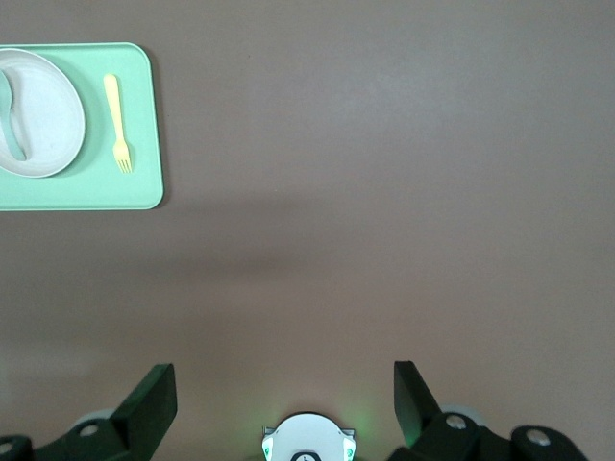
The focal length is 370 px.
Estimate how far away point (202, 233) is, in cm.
65.7
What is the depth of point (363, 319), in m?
0.684
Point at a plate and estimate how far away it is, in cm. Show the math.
Position in the image: (43, 110)
Opposite edges: (42, 57), (42, 177)
Span in pixels = 177 - 57 = 120 px
Real span ~ 19.2 cm
Depth = focal length * real span / span in pixels = 370 * 19.2 / 120 = 59.2 cm
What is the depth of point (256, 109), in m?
0.602
